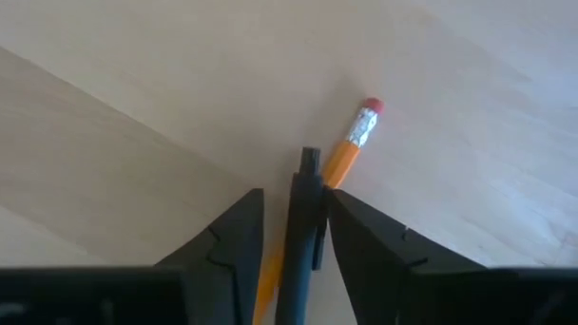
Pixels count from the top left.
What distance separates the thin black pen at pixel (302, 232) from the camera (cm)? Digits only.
11.2
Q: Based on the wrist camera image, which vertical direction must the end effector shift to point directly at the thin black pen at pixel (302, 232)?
down
